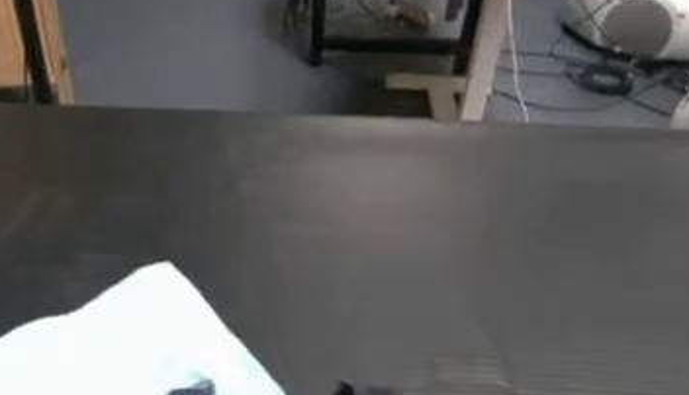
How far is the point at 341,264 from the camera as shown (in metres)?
0.266

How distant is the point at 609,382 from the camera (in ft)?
0.776

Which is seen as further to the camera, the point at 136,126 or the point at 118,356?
the point at 136,126

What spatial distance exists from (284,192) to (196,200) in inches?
1.59

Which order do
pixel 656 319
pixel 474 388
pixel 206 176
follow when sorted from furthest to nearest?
1. pixel 206 176
2. pixel 656 319
3. pixel 474 388

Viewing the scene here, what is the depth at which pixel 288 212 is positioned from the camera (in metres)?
0.288

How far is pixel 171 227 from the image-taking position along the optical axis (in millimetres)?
272

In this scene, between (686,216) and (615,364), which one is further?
(686,216)

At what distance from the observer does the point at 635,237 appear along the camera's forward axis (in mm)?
299

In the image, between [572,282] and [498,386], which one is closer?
[498,386]

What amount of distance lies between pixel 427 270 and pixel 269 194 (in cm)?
7.9

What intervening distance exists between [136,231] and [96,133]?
3.11 inches

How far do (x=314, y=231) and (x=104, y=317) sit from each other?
9.5 centimetres

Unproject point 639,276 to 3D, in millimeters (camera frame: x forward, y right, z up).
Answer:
(279, 118, -33)

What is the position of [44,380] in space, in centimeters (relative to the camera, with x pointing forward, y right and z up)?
(21.7, -10.9, -6.6)

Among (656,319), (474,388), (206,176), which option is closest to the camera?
(474,388)

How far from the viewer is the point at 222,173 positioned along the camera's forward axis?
304mm

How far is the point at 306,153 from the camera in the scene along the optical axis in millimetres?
323

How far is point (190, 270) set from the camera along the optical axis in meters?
0.254

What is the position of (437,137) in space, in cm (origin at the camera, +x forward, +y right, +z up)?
(34.5, 4.6, 3.0)

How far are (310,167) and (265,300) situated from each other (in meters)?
0.087

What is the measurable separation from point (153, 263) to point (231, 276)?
0.108 ft

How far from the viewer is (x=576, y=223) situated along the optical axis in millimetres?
302
